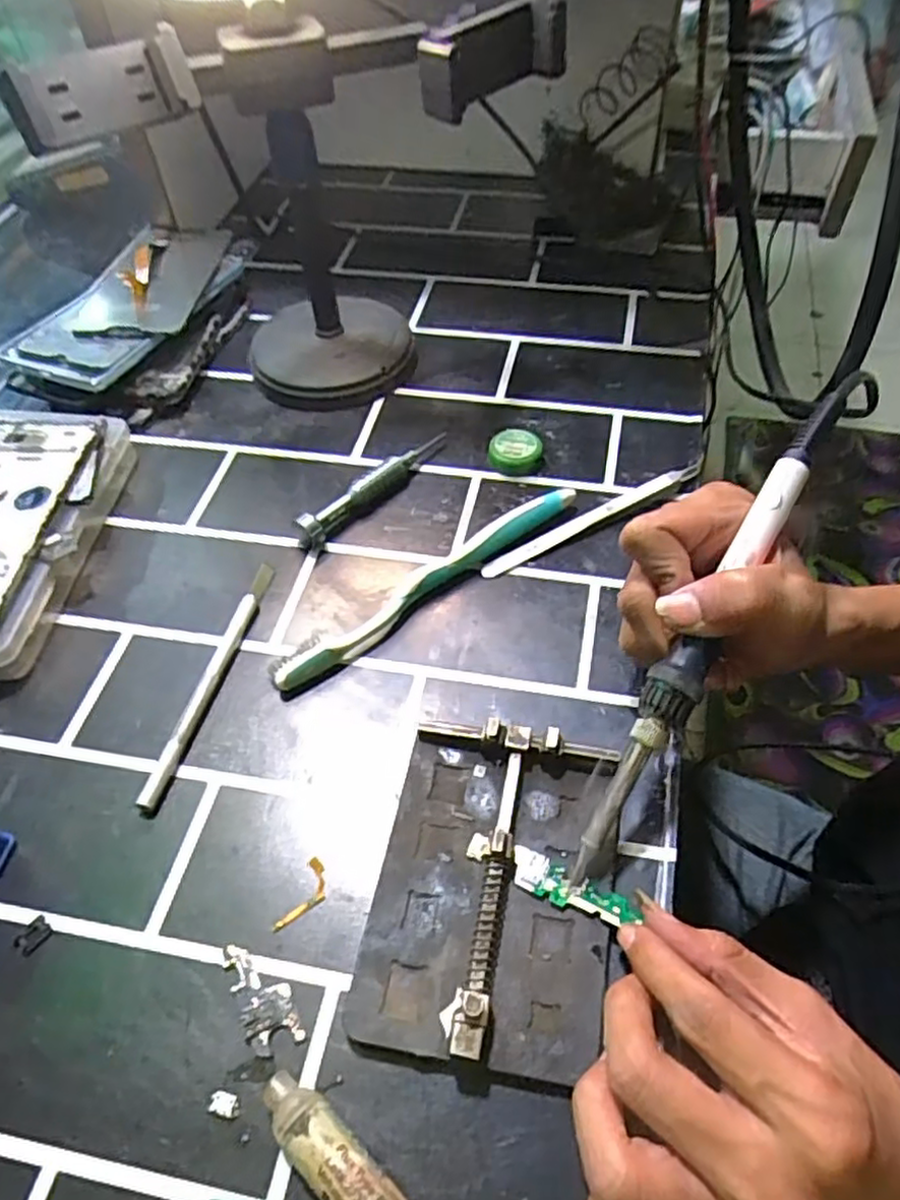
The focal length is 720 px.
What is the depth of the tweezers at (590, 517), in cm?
39.0
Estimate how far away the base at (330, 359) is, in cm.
47.4
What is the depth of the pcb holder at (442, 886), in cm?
27.5
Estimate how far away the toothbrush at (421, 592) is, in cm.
36.2
